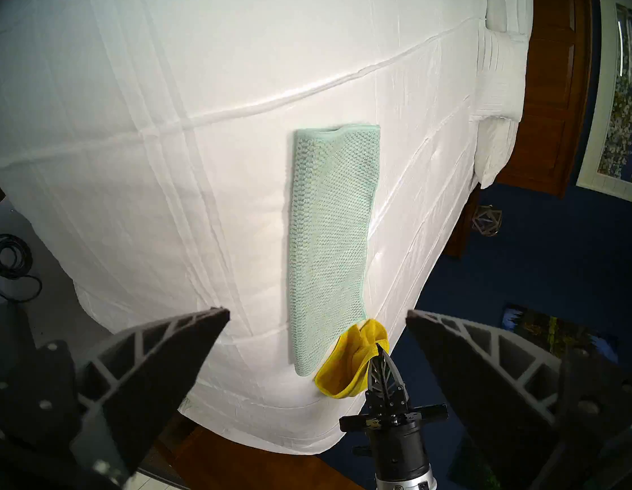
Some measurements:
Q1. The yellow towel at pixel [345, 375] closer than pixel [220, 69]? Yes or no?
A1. no

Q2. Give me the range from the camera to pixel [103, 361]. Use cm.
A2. It's roughly 6.4 cm from the lens.

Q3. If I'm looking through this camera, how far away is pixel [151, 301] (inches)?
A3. About 10.2 in.

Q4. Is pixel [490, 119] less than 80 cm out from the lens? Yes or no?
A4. no

